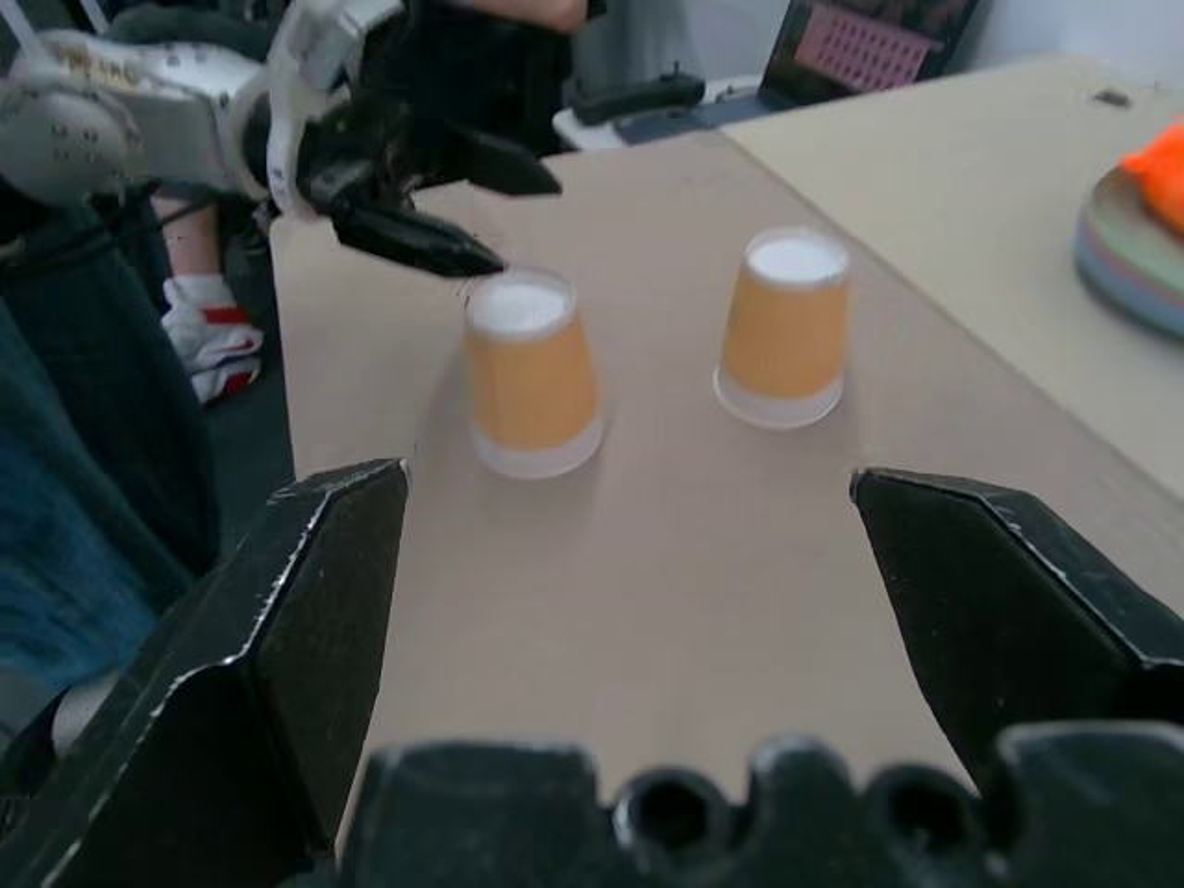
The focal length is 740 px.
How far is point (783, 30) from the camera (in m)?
1.06
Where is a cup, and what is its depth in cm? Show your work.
Location: (779, 374)
Opposite edges: (776, 428), (788, 229)
Size in pixels = √((788 − 776)² + (428 − 229)²) = 199 px
True size ≈ 10.3 cm
Depth = focal length × true size / size in pixels = 740 × 10.3 / 199 = 38.3 cm
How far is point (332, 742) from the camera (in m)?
0.07
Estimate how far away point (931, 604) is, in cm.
8.4
